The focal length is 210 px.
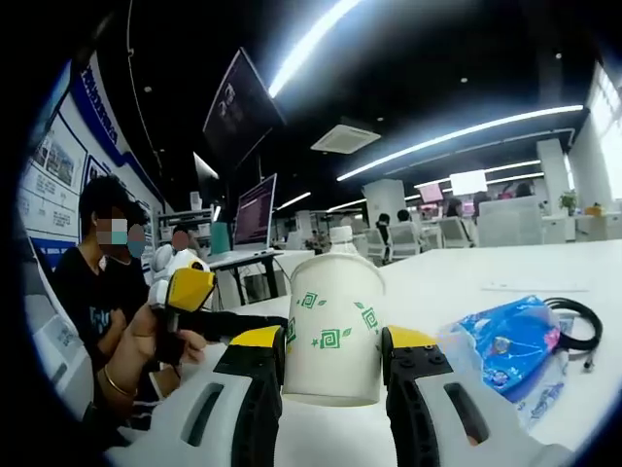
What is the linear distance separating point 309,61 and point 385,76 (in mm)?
1029

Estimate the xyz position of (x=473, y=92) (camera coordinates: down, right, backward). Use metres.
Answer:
(-2.315, 2.293, -2.054)

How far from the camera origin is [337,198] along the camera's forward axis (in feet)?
18.229

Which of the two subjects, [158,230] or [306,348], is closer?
[306,348]

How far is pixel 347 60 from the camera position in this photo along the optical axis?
1751 millimetres

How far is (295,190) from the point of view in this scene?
214.04 inches

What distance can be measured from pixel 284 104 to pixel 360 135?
1.428 metres

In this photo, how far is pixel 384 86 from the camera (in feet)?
7.344

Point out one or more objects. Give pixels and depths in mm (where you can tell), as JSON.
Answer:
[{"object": "cup", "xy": [334, 329], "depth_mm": 96}, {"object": "blue packet", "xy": [512, 341]}, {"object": "table", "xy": [466, 282], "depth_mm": 461}]

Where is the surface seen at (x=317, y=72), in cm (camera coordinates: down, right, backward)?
(-203.2, -15.9, -192.6)

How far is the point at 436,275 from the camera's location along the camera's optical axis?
0.587 meters

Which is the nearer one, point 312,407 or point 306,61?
point 312,407

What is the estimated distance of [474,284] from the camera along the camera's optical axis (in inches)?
16.84

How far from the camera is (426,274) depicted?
24.52 inches

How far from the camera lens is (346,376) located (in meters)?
0.080

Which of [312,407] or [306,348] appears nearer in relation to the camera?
[306,348]

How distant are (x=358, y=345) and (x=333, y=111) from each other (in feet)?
11.183

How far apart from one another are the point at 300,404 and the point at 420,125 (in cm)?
419.9
